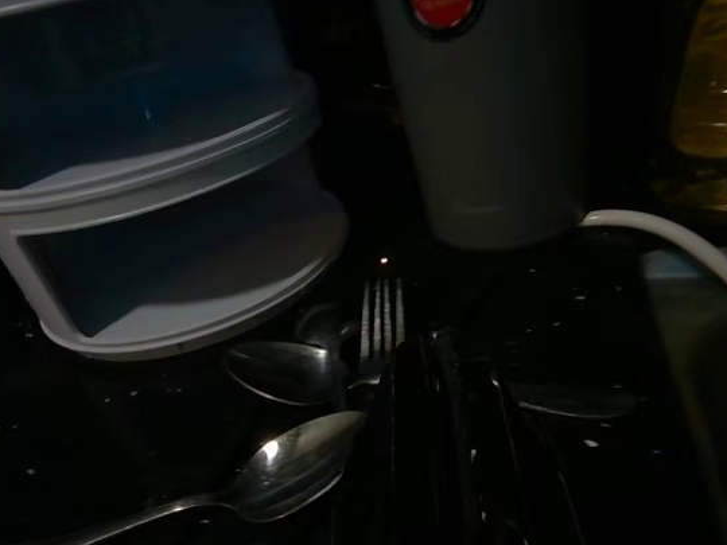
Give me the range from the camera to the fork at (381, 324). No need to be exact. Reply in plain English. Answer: The distance from the camera to the fork at (381, 324) is 292 mm.
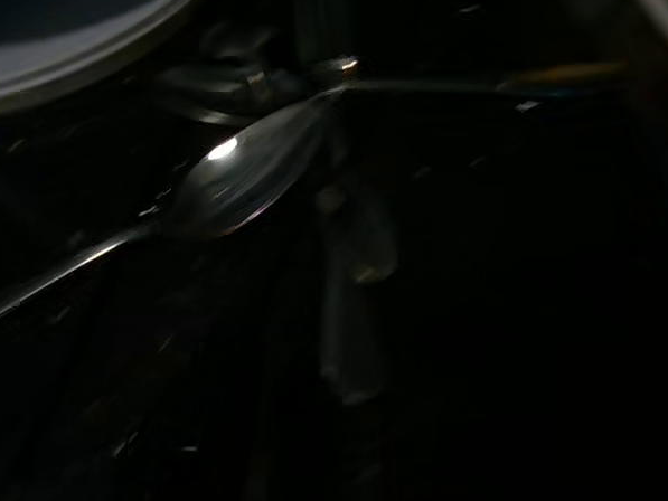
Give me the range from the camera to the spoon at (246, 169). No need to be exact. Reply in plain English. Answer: The distance from the camera to the spoon at (246, 169) is 130 mm.
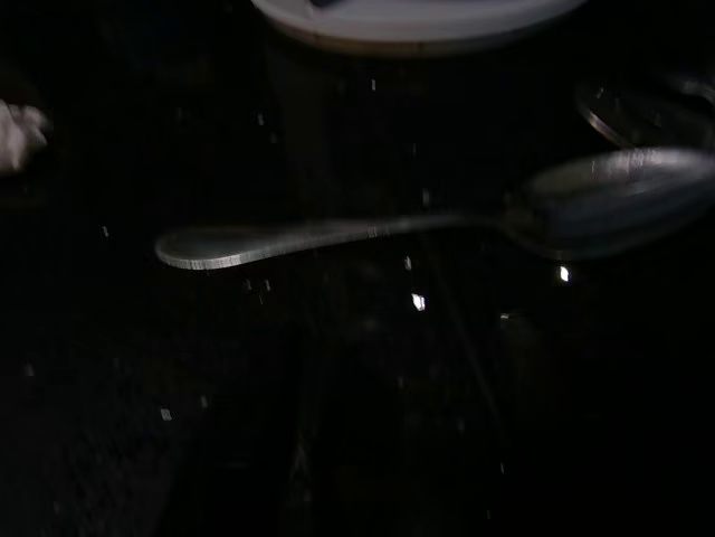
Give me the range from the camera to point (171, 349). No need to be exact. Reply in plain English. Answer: The distance from the camera to point (171, 349) is 123 mm.
